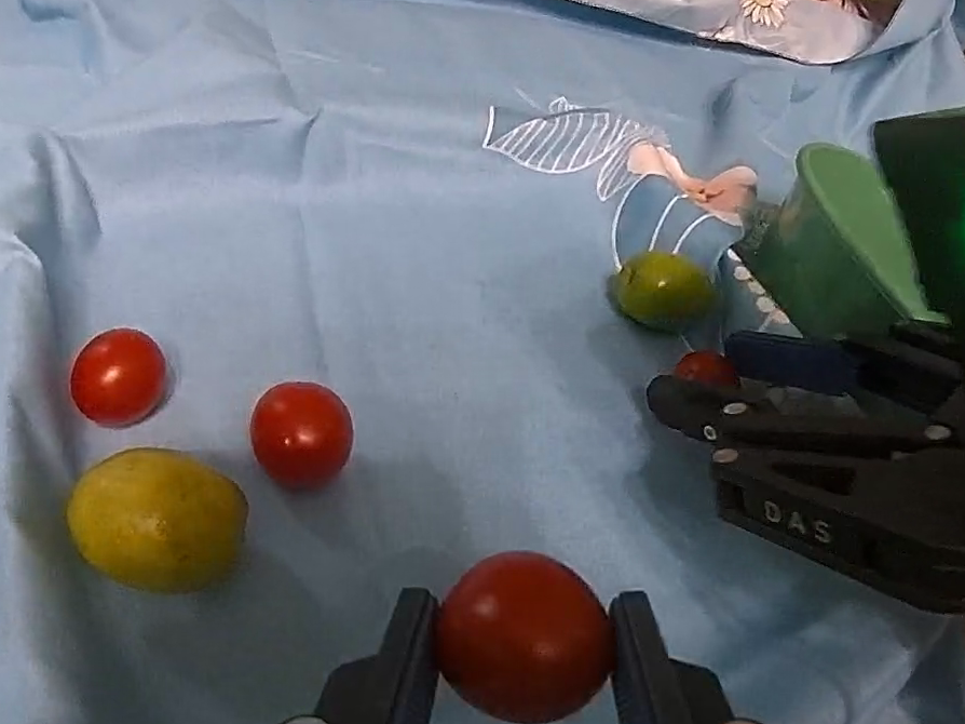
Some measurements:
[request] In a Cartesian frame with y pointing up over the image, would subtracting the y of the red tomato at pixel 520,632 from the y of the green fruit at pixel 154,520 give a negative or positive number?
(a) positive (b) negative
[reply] a
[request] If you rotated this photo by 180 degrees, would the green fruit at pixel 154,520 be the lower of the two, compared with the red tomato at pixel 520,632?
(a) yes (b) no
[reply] a
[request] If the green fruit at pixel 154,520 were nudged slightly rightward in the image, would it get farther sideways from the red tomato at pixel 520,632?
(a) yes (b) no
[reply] b
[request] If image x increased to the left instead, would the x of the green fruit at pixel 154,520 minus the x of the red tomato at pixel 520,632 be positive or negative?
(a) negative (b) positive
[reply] b
